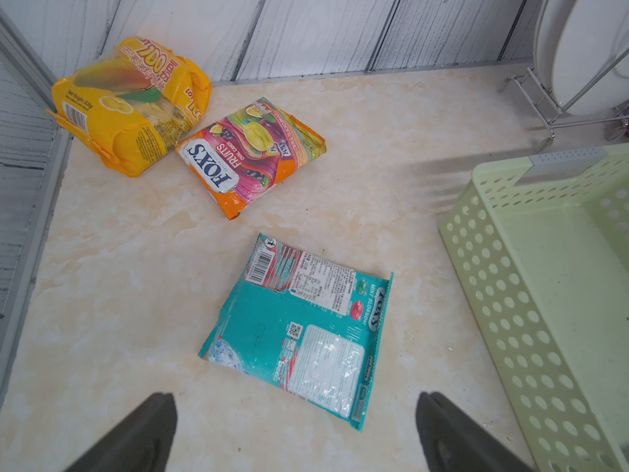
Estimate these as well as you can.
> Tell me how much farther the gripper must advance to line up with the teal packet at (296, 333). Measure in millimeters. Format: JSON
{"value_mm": 128}
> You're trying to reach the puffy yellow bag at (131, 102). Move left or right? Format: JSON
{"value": "left"}
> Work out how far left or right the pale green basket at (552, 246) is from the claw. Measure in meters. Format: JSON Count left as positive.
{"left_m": -0.289}
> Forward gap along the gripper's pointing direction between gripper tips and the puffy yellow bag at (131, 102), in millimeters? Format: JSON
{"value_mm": 298}
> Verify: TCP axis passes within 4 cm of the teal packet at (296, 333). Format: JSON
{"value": false}
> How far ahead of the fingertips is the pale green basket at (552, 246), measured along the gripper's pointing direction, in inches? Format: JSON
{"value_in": 7.7}
